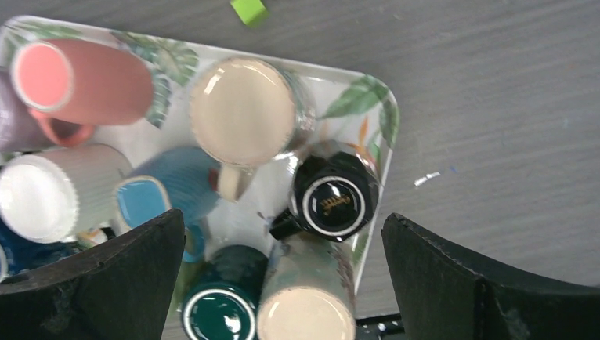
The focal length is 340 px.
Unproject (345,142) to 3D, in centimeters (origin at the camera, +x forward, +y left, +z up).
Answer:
(36.1, -4.8, 2.9)

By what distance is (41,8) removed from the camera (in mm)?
373

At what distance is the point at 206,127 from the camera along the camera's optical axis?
0.23m

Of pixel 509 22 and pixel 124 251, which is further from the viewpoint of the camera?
pixel 509 22

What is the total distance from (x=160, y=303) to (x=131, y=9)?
35.8cm

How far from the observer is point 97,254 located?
0.09 m

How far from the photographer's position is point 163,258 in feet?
0.40

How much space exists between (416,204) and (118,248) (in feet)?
1.07

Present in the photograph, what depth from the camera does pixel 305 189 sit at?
0.26 m

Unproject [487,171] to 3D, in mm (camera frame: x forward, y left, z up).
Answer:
(358, -196, -2)

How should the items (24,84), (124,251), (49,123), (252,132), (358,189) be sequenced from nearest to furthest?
(124,251), (252,132), (358,189), (24,84), (49,123)

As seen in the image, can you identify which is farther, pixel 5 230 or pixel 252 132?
pixel 5 230

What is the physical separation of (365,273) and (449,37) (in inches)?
10.43

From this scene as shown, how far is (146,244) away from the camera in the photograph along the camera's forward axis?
10.8cm

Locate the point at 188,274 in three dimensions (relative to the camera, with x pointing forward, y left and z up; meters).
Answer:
(0.349, 0.118, -0.110)

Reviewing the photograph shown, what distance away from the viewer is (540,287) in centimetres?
6.9

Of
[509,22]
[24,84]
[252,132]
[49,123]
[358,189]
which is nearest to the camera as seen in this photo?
[252,132]

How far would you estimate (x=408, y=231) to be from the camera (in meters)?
0.12

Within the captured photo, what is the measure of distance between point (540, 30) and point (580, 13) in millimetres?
35

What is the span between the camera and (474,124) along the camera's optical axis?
0.35m

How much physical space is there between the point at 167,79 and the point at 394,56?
0.793 ft

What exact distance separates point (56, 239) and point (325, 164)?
0.26 metres

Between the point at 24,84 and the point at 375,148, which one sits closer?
the point at 24,84
